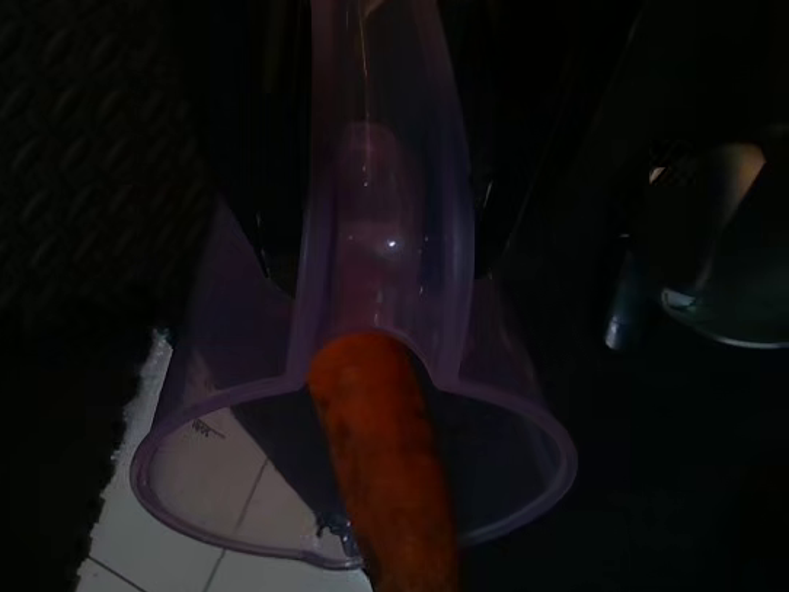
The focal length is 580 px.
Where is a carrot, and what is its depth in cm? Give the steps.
Pixel: (363, 381)
Opposite edges: (354, 532), (450, 503)
Size in pixels = √((450 − 354)² + (532 − 503)²) = 100 px
Real size ≈ 1.3 cm
Depth = focal length × real size ÷ size in pixels = 580 × 1.3 ÷ 100 = 7.5 cm
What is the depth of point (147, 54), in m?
0.445
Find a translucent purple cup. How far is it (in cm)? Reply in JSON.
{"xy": [389, 218], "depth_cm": 7.6}
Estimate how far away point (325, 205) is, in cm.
7.6
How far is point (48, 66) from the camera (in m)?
0.396
